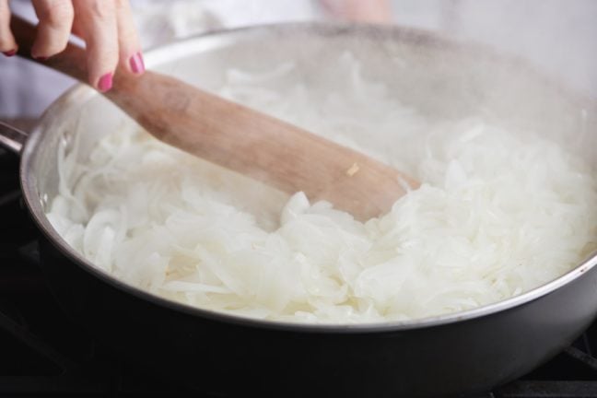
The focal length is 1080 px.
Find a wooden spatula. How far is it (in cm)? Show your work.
Pixel: (241, 136)
Edge pixels: (17, 42), (393, 200)
Apparent span = √((393 − 17)² + (200 − 42)²) = 408 px
Real span ≈ 20.0 cm
Depth = focal length × real span / apparent span = 1080 × 20.0 / 408 = 52.9 cm
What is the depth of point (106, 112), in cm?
58.8
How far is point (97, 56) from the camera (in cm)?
50.0
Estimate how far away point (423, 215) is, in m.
0.508
